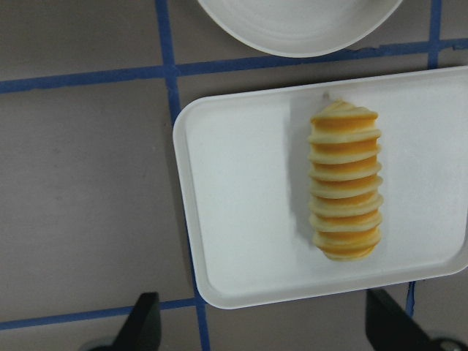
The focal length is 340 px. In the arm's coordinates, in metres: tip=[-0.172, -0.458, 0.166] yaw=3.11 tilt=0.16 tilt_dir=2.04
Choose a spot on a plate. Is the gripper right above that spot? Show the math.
Plate: pixel (241, 145)
Spot straight below the gripper: (233, 189)
Error right in the picture ≈ 0.009 m
Error up in the picture ≈ 0.043 m
Picture right, in the arm's axes = (cos(yaw), sin(yaw)) = (cos(3.11), sin(3.11)) = (-1.000, 0.032)
Picture up, in the arm's axes = (-sin(yaw), cos(yaw)) = (-0.032, -1.000)
Move = error right × picture right + error up × picture up = 0.009 × (-1.000, 0.032) + 0.043 × (-0.032, -1.000) = (-0.010, -0.043) m
Target = tip + move = (-0.172, -0.458) + (-0.010, -0.043) = (-0.182, -0.501) m
Length of the move = √((-0.010)² + (-0.043)²) = 0.044 m
Lined up (within 0.02 m)? 0.044 ≥ 0.02, so no
